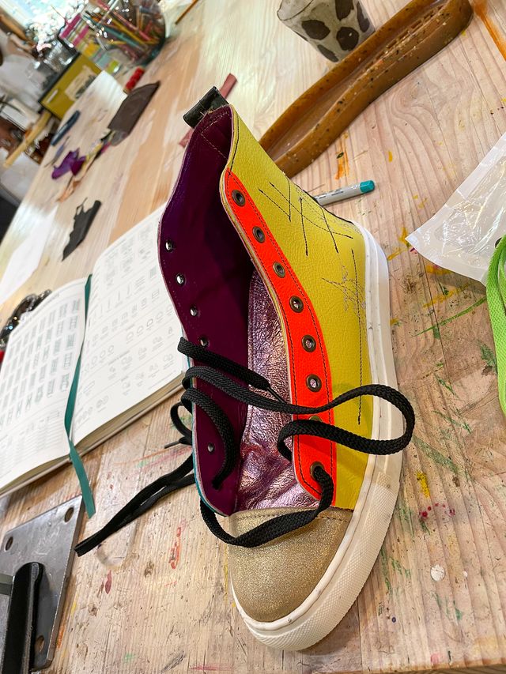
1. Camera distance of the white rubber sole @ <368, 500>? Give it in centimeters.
34.2 cm
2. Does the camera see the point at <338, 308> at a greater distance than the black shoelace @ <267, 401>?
yes
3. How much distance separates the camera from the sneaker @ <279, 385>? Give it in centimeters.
39.0 cm
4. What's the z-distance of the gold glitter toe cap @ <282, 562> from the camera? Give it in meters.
0.328 m
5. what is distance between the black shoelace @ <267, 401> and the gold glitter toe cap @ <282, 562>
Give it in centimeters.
8.0 cm
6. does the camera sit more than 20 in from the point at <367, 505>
no
